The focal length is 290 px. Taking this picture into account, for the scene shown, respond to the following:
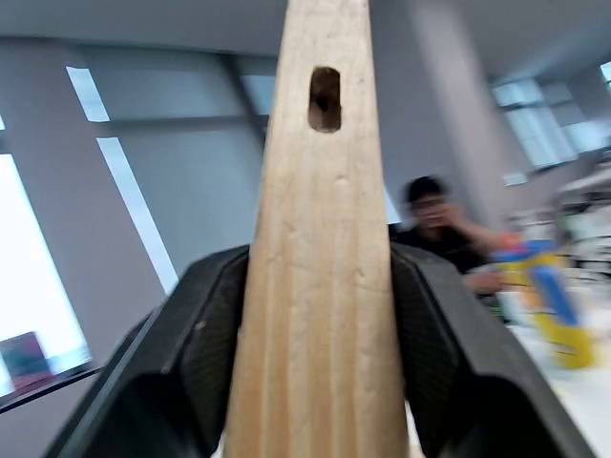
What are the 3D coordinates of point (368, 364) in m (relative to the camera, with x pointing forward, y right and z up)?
(0.066, 0.014, -0.027)

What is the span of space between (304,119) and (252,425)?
8.1 centimetres

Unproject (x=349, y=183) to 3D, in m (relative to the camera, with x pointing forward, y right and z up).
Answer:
(0.082, 0.012, 0.017)

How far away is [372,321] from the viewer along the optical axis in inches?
2.73

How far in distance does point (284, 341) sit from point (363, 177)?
4.9 centimetres

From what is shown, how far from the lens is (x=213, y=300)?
0.06 metres

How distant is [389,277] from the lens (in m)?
0.07

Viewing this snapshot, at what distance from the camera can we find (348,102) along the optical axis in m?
0.09

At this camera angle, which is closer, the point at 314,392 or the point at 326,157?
the point at 314,392

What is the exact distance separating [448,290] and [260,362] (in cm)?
4.4

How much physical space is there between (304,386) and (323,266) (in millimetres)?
28

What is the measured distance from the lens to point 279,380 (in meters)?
0.06

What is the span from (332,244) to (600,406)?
544mm

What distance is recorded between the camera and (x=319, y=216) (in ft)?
0.26

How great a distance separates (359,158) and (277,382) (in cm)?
6.3

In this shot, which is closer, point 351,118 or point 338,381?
point 338,381

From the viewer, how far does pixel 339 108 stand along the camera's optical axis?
9.2cm

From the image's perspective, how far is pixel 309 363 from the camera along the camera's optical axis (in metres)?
0.07

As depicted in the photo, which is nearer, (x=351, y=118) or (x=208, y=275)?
(x=208, y=275)

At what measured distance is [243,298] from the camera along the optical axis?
3.03 inches

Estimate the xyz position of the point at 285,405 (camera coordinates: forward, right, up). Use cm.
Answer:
(6.2, -0.5, -3.5)
